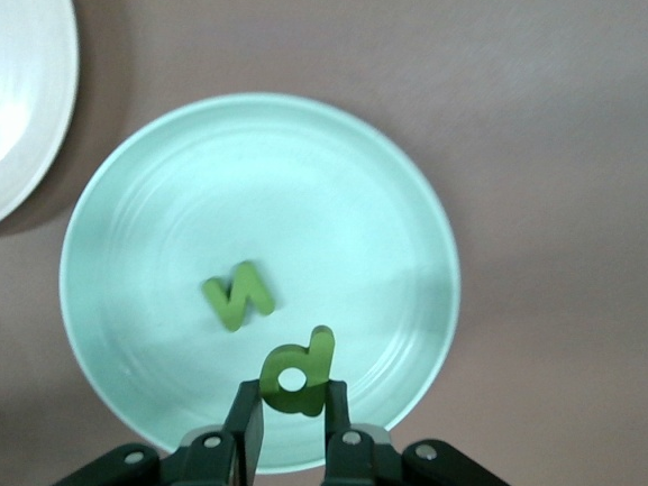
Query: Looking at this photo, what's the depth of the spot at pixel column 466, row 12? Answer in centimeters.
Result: Approximately 22.0 centimetres
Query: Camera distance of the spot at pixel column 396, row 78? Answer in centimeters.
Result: Approximately 22.6 centimetres
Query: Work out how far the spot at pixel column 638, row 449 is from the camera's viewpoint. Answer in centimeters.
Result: Approximately 27.8 centimetres
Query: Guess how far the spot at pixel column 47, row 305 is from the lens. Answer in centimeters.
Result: Approximately 24.5 centimetres
